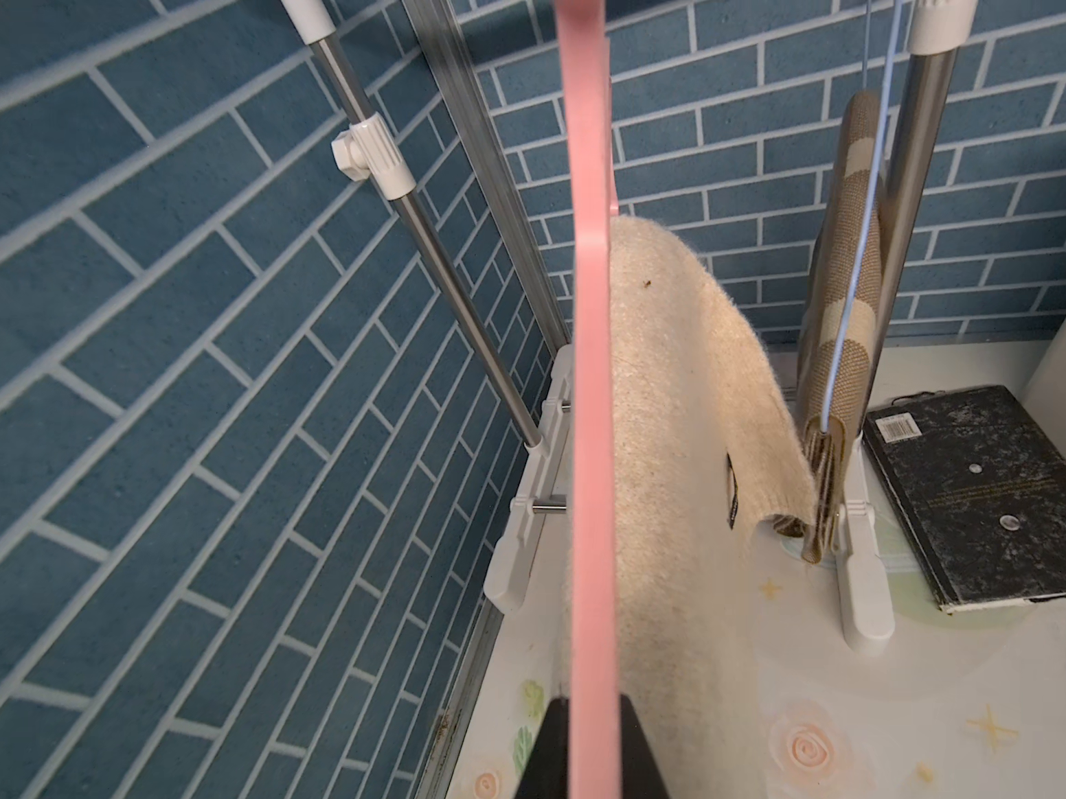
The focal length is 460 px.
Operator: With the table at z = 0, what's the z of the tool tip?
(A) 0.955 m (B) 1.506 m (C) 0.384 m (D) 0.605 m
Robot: (C) 0.384 m
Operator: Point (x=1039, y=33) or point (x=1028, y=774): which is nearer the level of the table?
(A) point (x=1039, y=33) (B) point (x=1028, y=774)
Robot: (B) point (x=1028, y=774)
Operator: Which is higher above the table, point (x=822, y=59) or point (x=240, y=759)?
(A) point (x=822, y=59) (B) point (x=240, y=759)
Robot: (A) point (x=822, y=59)
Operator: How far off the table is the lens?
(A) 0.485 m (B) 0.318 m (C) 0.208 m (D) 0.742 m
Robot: (A) 0.485 m
